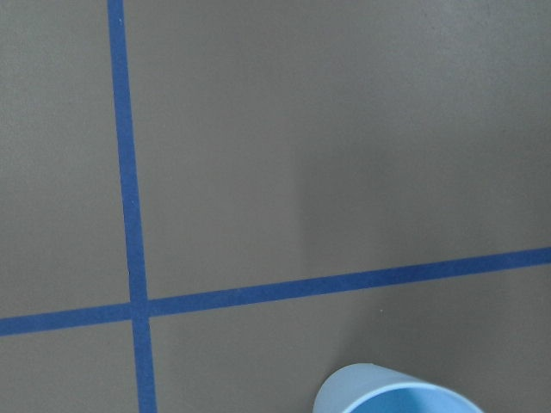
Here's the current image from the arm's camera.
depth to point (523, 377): 23.8 centimeters
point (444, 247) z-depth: 24.4 centimeters
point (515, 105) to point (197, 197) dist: 21.0 centimeters
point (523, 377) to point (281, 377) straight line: 14.5 centimeters
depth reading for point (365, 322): 23.8 centimeters
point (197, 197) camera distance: 24.2 centimeters
